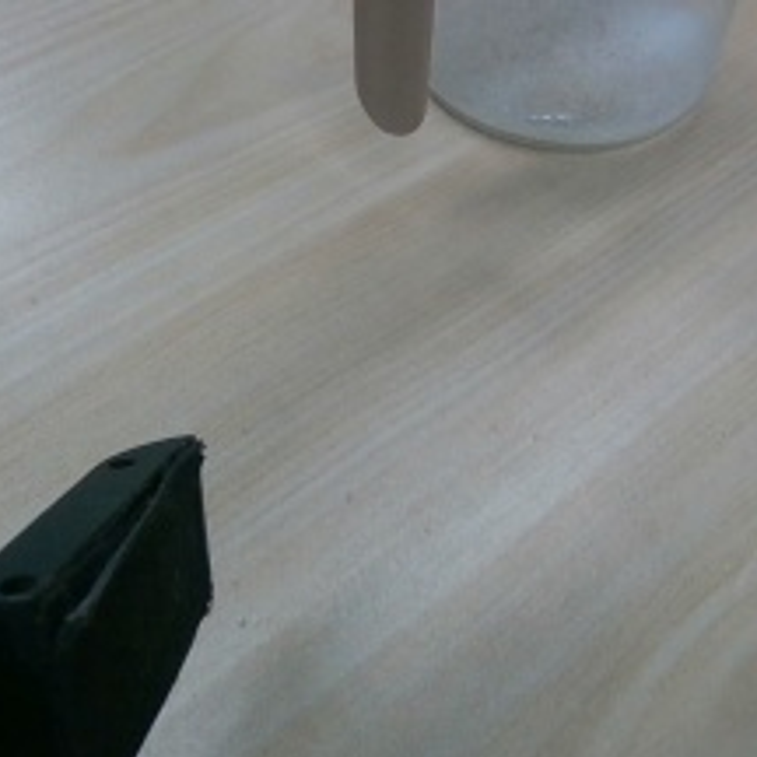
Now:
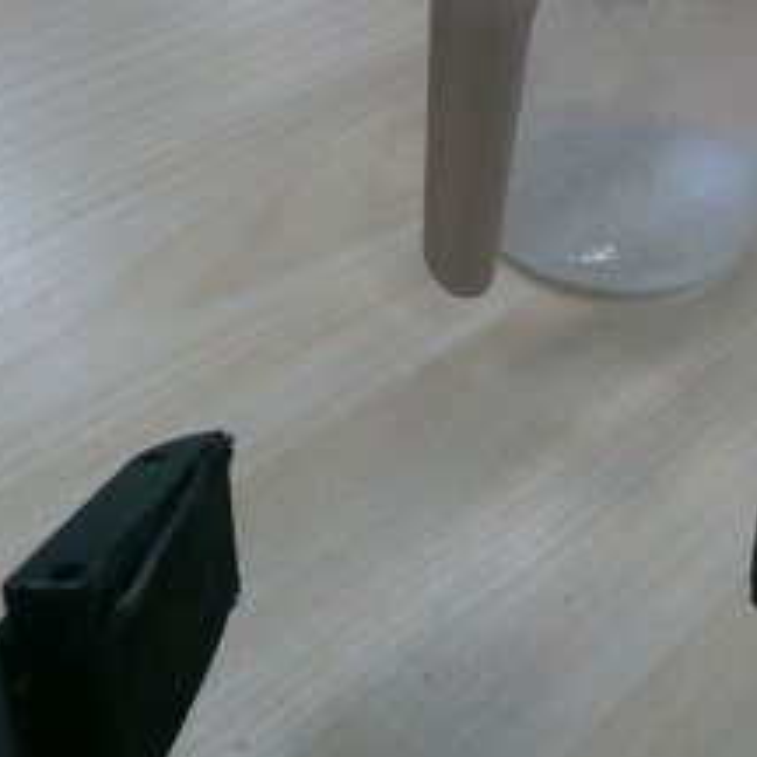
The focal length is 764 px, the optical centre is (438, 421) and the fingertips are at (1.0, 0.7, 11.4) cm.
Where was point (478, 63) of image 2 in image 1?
out of view
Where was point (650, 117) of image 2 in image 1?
out of view
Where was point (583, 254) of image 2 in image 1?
[529, 106]
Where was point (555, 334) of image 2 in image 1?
[497, 185]
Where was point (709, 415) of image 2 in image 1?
[646, 262]
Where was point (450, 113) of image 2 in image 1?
out of view
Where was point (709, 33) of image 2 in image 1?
out of view
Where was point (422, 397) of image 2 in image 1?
[358, 242]
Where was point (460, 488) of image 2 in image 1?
[391, 327]
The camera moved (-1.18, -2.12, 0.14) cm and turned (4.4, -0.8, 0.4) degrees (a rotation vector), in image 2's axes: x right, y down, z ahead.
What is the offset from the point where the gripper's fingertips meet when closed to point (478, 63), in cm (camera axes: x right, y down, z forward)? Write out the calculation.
Match in image 1: out of view, so can't triangulate
Estimated depth ≈ 12.4 cm
Right of the camera = (x - centre x) * depth / focal length = (478 - 438) * 12.4 / 764 = 0.6 cm
Down from the camera = (y - centre y) * depth / focal length = (63 - 421) * 12.4 / 764 = -5.8 cm
From the fingertips = (right, down, depth) - fingertips = (0.6, -5.8, 12.4) - (1.0, 0.7, 11.4) = (-0.4, -6.5, 1.0) cm
Would the fingertips close on that exact spot? no
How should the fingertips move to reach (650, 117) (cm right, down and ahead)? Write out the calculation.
Match in image 1: out of view, so can't triangulate
Estimated depth ≈ 15.4 cm
Right of the camera = (x - centre x) * depth / focal length = (650 - 438) * 15.4 / 764 = 4.3 cm
Down from the camera = (y - centre y) * depth / focal length = (117 - 421) * 15.4 / 764 = -6.1 cm
From the fingertips = (right, down, depth) - fingertips = (4.3, -6.1, 15.4) - (1.0, 0.7, 11.4) = (3.3, -6.8, 4.0) cm
Would the fingertips close on that exact spot? no
